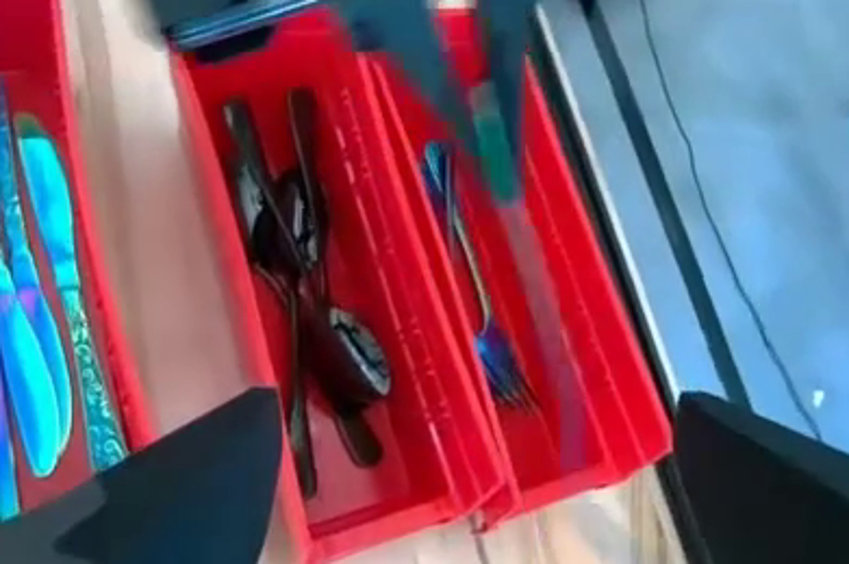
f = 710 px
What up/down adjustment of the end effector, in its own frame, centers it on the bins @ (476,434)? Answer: down by 5.1 in
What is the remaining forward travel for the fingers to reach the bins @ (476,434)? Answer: approximately 8.2 in
